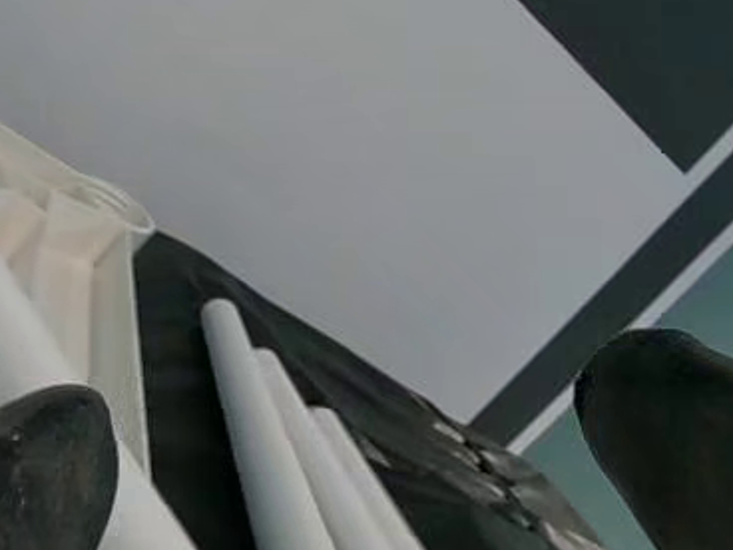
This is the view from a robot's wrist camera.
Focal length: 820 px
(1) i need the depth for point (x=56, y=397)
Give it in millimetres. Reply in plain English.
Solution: It's about 93mm away.
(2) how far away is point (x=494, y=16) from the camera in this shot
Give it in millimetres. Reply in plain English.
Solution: Roughly 739mm from the viewpoint.
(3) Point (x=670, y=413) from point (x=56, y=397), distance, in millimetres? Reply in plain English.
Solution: Around 70mm.
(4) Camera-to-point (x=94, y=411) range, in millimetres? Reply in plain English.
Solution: Roughly 97mm.
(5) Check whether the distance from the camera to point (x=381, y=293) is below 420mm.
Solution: No.
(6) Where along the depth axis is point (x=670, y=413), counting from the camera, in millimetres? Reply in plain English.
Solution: The depth is 92mm.
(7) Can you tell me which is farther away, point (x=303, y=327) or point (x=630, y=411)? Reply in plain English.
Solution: Point (x=303, y=327).
